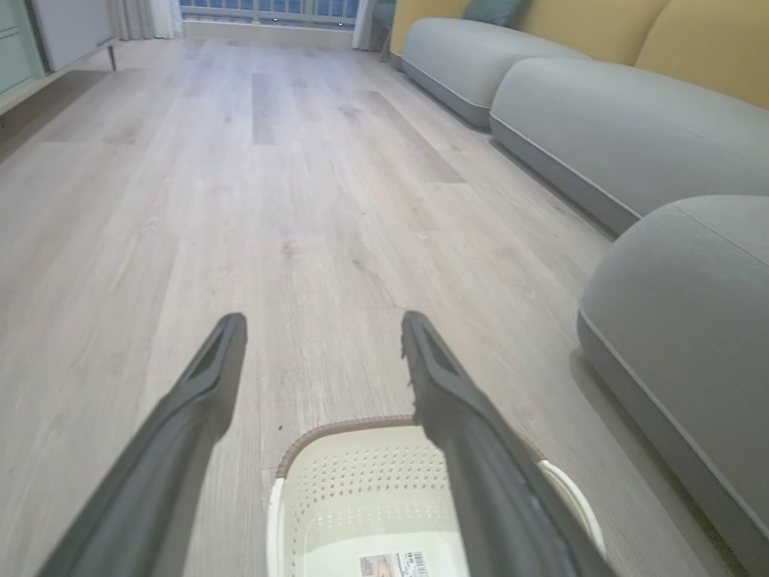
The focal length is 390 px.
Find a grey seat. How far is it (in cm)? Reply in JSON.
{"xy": [713, 323], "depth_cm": 47.5}
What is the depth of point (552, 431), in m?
0.637
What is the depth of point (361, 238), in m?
1.053
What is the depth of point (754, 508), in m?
0.419
